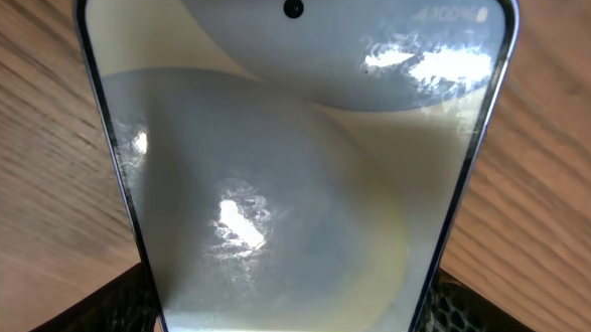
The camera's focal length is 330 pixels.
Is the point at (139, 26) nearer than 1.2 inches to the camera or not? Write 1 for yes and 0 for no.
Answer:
0
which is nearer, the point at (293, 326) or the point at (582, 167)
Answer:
the point at (293, 326)
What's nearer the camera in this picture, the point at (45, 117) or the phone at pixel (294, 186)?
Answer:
the phone at pixel (294, 186)
